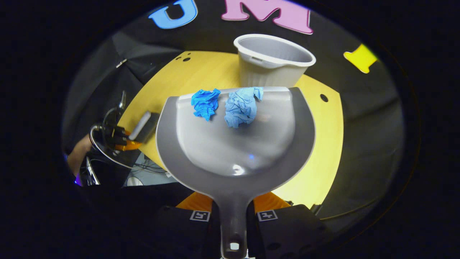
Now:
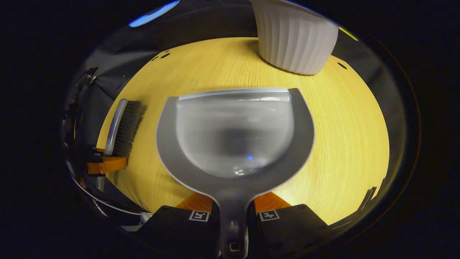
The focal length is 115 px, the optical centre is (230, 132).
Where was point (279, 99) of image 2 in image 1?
moved
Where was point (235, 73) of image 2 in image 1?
hidden
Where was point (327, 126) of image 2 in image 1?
hidden
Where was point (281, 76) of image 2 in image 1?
hidden
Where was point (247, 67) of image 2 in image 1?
hidden
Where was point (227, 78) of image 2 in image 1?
hidden
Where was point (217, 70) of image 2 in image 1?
hidden
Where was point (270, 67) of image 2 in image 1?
hidden
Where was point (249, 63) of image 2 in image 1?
hidden
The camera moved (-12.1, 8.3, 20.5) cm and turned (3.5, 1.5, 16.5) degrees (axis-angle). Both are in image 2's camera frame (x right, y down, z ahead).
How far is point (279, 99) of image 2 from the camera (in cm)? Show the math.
Same point in image 1: it moved, so can't triangulate
Depth ≈ 15.6 cm
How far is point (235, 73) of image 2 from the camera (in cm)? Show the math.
Same point in image 1: hidden, so can't triangulate
Depth ≈ 21.9 cm
